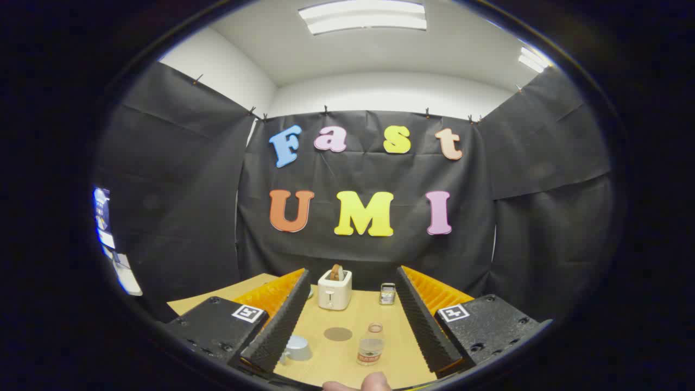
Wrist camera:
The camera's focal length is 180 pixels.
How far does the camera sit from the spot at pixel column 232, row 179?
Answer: 1.187 m
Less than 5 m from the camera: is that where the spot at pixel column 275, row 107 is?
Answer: yes
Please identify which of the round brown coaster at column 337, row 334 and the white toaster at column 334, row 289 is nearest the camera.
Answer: the round brown coaster
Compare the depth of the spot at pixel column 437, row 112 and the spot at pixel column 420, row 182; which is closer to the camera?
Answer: the spot at pixel column 420, row 182
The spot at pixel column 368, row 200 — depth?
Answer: 1.127 m
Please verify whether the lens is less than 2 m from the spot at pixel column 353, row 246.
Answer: yes
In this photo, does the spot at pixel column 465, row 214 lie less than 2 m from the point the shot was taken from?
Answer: yes
